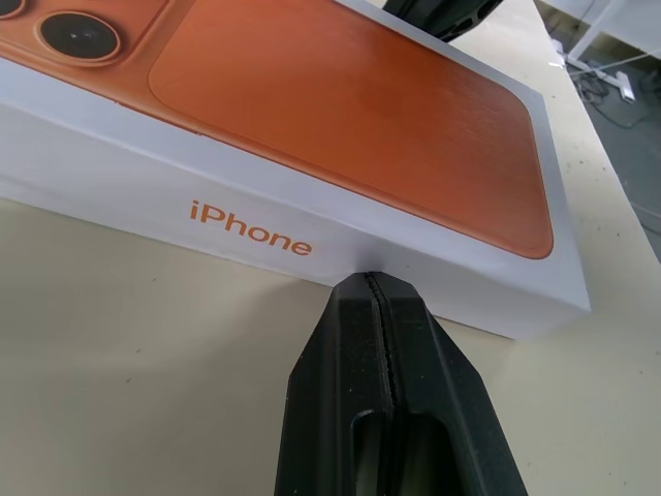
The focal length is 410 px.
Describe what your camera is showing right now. A black gripper is up against the side of a white iPhone box with an orange phone pictured on top, resting on a pale tabletop.
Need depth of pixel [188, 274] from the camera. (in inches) 4.2 in
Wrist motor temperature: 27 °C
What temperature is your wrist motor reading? 27 °C
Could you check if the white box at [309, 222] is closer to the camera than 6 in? Yes
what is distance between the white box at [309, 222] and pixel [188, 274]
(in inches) 1.6 in
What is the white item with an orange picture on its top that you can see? An iPhone box
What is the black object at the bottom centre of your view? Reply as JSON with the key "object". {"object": "gripper"}
